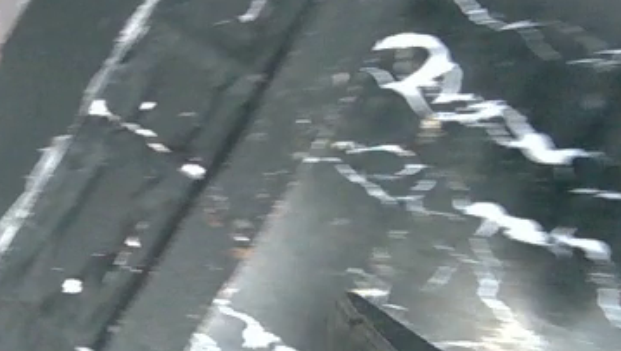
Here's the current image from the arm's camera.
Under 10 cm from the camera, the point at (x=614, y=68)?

No

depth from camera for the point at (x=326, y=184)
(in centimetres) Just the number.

33.2

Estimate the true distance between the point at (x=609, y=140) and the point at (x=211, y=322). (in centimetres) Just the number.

18.1

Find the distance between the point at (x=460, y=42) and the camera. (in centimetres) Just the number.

33.5

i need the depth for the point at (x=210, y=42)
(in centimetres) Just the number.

34.5

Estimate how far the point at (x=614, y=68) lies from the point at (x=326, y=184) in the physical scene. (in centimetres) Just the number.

12.5

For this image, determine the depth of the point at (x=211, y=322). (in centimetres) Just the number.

32.8

